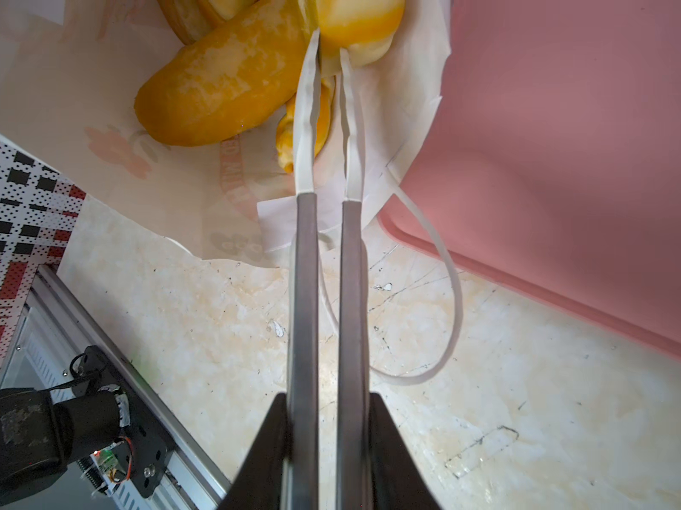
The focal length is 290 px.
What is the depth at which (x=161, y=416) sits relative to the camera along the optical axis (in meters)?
0.327

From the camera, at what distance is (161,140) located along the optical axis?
0.148m

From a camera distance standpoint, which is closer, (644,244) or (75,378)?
(644,244)

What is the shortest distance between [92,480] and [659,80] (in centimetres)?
68.2

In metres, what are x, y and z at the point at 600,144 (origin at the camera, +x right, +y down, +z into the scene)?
(0.178, -0.071, 0.209)

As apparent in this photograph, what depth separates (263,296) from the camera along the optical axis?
297 millimetres

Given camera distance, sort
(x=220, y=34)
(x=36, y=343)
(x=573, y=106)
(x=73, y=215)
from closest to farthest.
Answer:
1. (x=220, y=34)
2. (x=573, y=106)
3. (x=36, y=343)
4. (x=73, y=215)

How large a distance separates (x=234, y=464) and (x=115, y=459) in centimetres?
17.5

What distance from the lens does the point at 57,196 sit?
0.449 metres

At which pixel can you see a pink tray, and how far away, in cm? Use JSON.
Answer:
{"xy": [569, 154], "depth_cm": 21.5}

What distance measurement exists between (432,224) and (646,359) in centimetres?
15.1

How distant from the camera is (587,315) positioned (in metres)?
0.203

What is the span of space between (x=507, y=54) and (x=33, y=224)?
679mm

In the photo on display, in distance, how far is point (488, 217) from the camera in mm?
229

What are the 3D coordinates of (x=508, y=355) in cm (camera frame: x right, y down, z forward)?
(12.1, 6.9, 22.0)

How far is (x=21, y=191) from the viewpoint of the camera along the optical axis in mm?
408

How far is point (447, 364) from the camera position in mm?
233

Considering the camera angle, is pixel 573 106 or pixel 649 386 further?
pixel 573 106

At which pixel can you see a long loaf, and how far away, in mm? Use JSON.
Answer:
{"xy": [224, 88], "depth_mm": 143}
